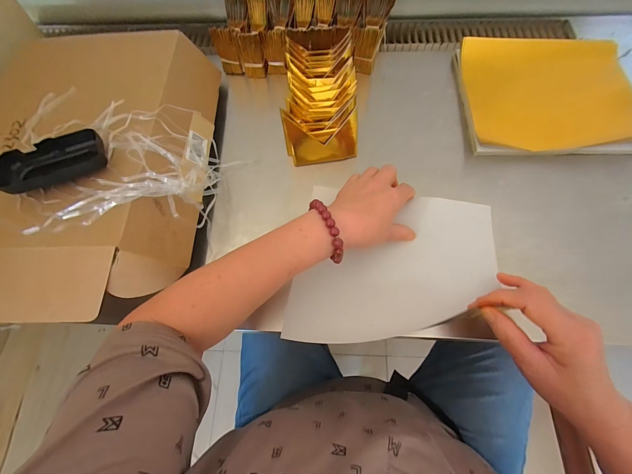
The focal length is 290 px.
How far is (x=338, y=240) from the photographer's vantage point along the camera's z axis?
0.289m

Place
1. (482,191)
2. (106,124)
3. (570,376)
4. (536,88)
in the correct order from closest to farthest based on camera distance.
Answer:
1. (570,376)
2. (106,124)
3. (482,191)
4. (536,88)

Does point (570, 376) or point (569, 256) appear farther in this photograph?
point (569, 256)

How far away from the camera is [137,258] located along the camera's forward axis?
12.69 inches

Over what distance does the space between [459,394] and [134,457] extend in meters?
0.448

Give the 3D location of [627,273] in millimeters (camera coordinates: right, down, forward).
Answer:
(389, 46, 361)

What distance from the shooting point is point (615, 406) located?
234 millimetres

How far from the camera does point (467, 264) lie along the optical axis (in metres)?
0.358

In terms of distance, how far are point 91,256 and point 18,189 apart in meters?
0.122

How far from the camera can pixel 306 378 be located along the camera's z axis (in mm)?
469

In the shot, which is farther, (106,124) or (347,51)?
(347,51)

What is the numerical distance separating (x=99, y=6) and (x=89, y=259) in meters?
0.602

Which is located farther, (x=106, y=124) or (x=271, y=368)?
(x=271, y=368)

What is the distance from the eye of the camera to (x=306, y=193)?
1.388 ft

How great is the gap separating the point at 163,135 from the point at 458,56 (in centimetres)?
48.7

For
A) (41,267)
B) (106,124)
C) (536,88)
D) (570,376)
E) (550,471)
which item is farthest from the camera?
(550,471)

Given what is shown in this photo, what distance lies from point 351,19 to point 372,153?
0.800 feet

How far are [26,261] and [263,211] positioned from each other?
26.8cm

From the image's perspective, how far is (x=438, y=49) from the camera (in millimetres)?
542

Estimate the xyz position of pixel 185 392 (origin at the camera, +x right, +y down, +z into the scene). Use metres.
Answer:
(-0.102, 0.122, 0.226)

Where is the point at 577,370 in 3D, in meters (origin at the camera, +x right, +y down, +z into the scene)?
(0.211, 0.108, 0.233)

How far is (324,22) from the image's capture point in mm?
496

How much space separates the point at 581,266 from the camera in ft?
1.218
